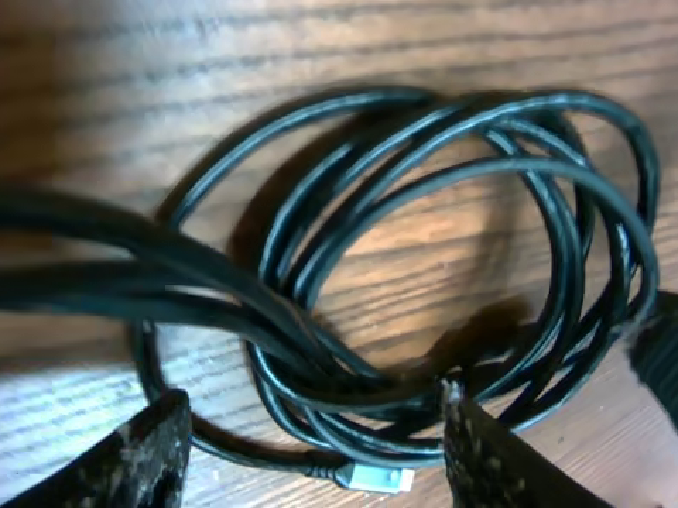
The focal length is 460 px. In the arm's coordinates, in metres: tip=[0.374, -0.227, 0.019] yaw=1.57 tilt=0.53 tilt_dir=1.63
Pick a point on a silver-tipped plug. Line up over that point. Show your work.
Silver-tipped plug: at (376, 481)
Where the gripper would land: (284, 372)
Gap right in the picture ≈ 0.030 m
Gap up in the picture ≈ -0.055 m
Picture right, in the arm's axes = (cos(yaw), sin(yaw)) = (cos(1.57), sin(1.57)) = (0.001, 1.000)
Picture up, in the arm's axes = (-sin(yaw), cos(yaw)) = (-1.000, 0.001)
Move = gap right × picture right + gap up × picture up = 0.030 × (0.001, 1.000) + (-0.055) × (-1.000, 0.001) = (0.055, 0.030) m
New position = tip + move = (0.374, -0.227) + (0.055, 0.030) = (0.429, -0.197) m
Distance to move = √(0.055² + 0.030²) = 0.063 m
Lined up already (within 0.02 m)? 0.063 ≥ 0.02, so no
